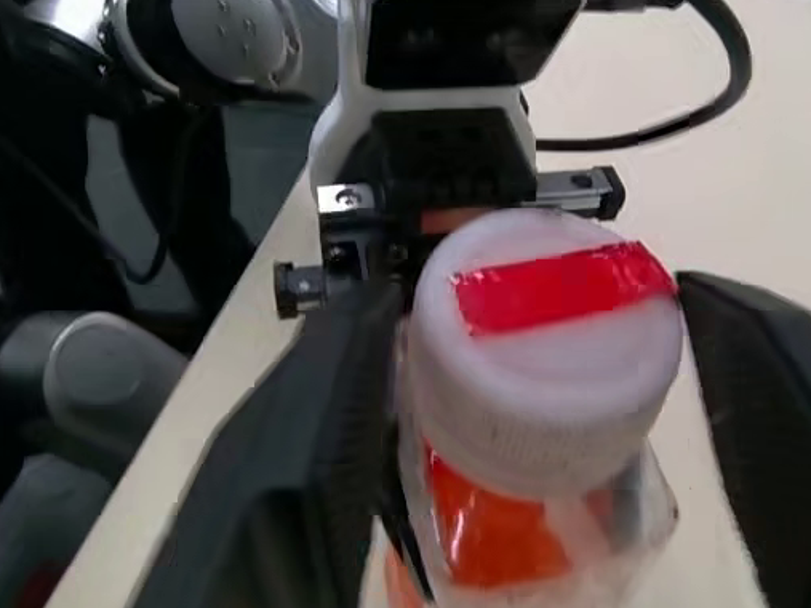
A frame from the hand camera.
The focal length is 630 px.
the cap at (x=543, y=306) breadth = 4cm
